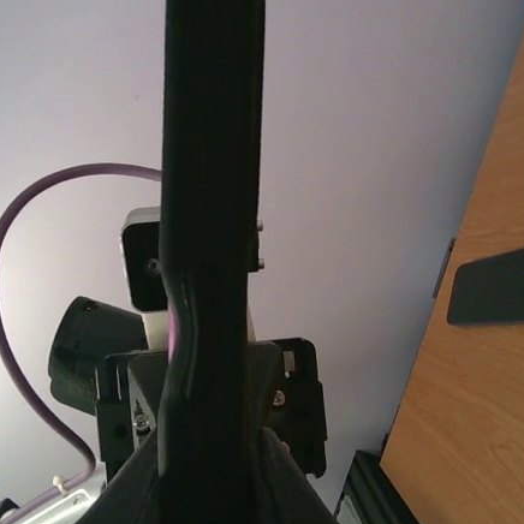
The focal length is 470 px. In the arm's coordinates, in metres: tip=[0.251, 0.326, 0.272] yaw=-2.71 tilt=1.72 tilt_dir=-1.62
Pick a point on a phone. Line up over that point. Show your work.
Phone: at (508, 287)
Spot straight below the gripper: right of the picture
Error right in the picture ≈ 0.119 m, ignoring height (the point only appears left of the landing spot because of the viewpoint)
Error up in the picture ≈ 0.345 m
Picture right, in the arm's axes = (cos(yaw), sin(yaw)) = (cos(-2.71), sin(-2.71)) = (-0.908, -0.418)
Picture up, in the arm's axes = (-sin(yaw), cos(yaw)) = (0.418, -0.908)
Move = error right × picture right + error up × picture up = 0.119 × (-0.908, -0.418) + 0.345 × (0.418, -0.908) = (0.036, -0.363) m
New position = tip + move = (0.251, 0.326) + (0.036, -0.363) = (0.287, -0.037) m
Distance to move = √(0.036² + (-0.363)²) = 0.365 m
Lined up to begin with (within 0.02 m)? 0.365 ≥ 0.02, so no
